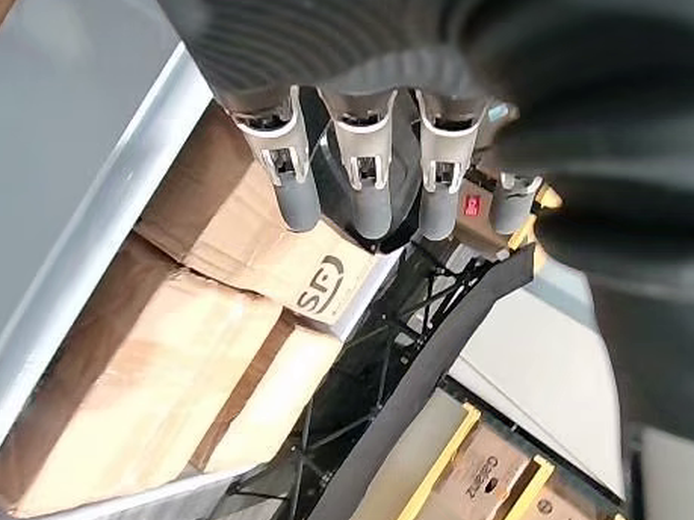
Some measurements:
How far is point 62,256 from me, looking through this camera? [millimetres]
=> Roughly 309 millimetres.
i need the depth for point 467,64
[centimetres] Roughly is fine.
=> Maybe 7 centimetres.
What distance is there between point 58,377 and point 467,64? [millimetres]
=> ~360 millimetres
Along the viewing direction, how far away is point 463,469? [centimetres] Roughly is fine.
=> It's roughly 170 centimetres from the lens.
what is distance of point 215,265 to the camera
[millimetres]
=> Depth: 352 millimetres.
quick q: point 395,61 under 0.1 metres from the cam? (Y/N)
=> Y
